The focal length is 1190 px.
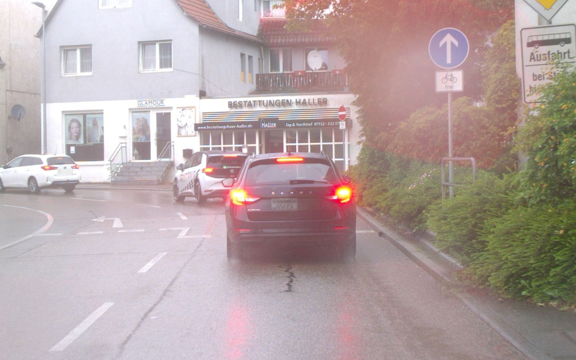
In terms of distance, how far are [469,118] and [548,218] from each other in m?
10.3

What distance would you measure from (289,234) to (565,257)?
186 inches

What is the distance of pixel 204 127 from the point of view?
51242 millimetres

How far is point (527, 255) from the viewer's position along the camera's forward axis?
37.7ft

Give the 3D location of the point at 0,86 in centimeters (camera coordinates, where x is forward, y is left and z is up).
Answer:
(5492, 1332, 428)

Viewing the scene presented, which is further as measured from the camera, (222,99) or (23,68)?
(23,68)

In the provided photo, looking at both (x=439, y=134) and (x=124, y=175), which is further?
(x=124, y=175)

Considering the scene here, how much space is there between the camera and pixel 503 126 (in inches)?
856

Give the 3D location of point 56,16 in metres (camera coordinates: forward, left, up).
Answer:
(60.12, 11.71, 8.22)

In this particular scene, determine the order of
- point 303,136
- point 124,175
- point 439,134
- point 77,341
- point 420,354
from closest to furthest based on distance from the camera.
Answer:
1. point 420,354
2. point 77,341
3. point 439,134
4. point 124,175
5. point 303,136

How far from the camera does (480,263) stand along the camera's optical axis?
1242 cm

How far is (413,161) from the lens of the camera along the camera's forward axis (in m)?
22.0

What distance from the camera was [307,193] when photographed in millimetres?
15119

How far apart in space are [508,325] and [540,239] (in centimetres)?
152

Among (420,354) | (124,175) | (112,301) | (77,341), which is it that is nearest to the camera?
(420,354)

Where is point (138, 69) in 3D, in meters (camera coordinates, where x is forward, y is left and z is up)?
(52.22, 6.55, 4.85)

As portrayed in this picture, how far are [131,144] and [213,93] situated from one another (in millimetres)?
4318

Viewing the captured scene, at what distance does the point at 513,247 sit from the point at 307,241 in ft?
12.9

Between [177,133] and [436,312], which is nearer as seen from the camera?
[436,312]

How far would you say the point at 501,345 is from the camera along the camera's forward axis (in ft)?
31.7

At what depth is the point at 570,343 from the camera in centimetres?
935

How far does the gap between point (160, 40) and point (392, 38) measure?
89.4 feet

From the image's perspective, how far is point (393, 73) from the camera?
25871mm
